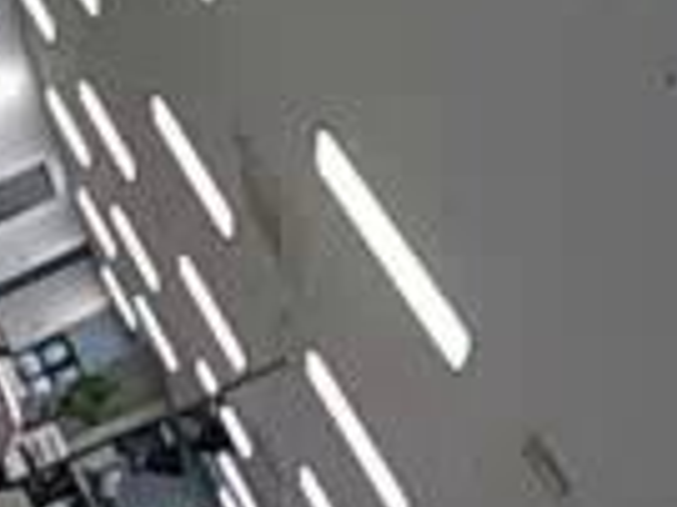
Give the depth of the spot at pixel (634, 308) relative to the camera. 3.49 meters
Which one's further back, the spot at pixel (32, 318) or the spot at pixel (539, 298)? the spot at pixel (32, 318)
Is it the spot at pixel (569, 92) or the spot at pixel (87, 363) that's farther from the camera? the spot at pixel (87, 363)
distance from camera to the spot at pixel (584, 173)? 3.43 meters
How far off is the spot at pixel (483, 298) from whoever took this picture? 4.45 meters
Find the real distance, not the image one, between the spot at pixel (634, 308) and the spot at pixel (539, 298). 0.56 meters
